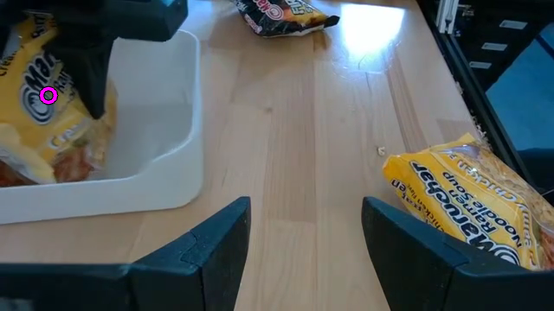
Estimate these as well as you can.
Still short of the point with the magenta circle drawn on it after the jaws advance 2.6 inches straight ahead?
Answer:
yes
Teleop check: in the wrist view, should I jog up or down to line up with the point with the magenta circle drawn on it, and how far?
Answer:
The vertical component of the point with the magenta circle drawn on it's offset from the gripper axis, in the wrist image, is 1.3 inches up.
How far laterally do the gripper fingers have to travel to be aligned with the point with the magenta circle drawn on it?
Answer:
In the left-right direction, the point with the magenta circle drawn on it is displaced from the claw by 6.4 inches left.
